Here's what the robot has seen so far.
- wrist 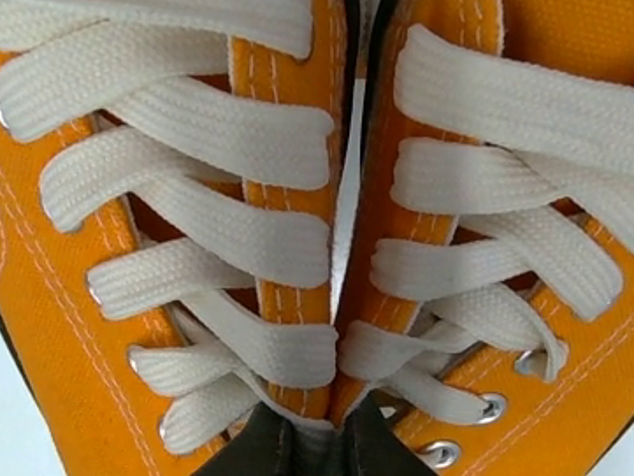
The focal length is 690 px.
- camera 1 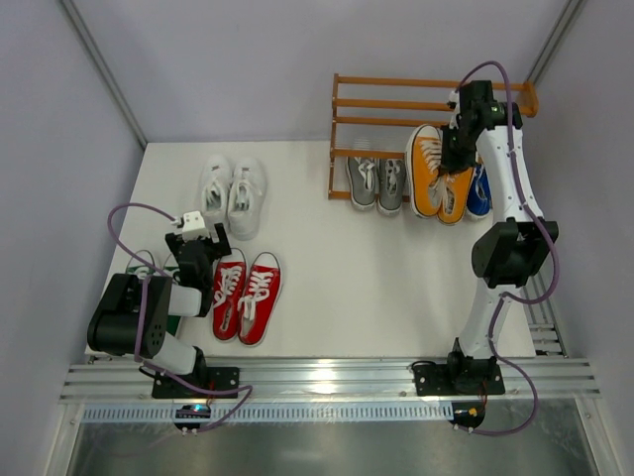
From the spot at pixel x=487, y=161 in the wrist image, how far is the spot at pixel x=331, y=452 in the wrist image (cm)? 5.7
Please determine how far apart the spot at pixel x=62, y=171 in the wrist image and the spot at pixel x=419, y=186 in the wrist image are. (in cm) 5.9
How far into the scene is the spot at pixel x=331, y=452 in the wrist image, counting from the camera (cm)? 12.0
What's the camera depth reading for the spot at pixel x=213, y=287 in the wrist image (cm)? 12.0
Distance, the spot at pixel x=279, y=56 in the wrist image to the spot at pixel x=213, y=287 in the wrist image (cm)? 4.0
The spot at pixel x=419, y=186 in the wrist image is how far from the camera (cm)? 11.6
